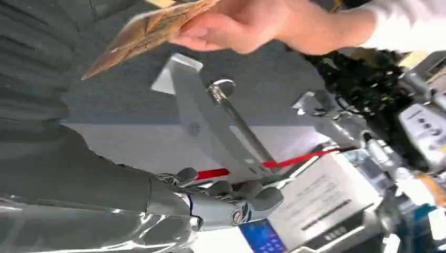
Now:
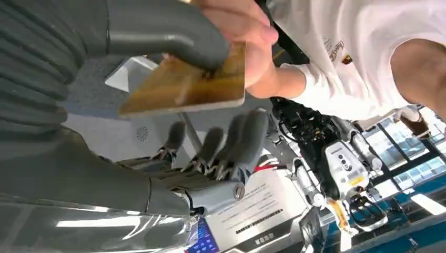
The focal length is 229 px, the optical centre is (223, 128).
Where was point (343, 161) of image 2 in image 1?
[427, 125]
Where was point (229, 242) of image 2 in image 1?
[296, 240]
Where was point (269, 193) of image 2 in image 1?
[331, 184]
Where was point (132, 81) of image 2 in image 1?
[176, 80]
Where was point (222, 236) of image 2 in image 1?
[288, 235]
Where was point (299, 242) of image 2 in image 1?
[378, 234]
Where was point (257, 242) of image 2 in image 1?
[327, 237]
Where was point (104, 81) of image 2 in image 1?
[150, 87]
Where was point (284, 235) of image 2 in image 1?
[358, 227]
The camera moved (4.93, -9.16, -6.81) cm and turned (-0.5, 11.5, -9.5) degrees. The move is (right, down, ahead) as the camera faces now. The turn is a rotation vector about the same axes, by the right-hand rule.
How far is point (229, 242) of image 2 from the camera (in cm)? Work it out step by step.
Same point in image 1: (296, 240)
Lens distortion: small
With the camera's turn undone = (296, 240) rotated by (0.5, -11.5, 9.5) degrees = (230, 240)
Parallax in y = 240 − 242 = -2 px, too small to triangulate
Estimated depth ≈ 700.2 cm
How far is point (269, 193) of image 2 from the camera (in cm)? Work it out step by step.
Same point in image 1: (331, 184)
Lens distortion: small
With the camera's turn undone = (331, 184) rotated by (0.5, -11.5, 9.5) degrees = (270, 191)
Parallax in y = 191 − 193 = -2 px, too small to triangulate
Estimated depth ≈ 706.0 cm
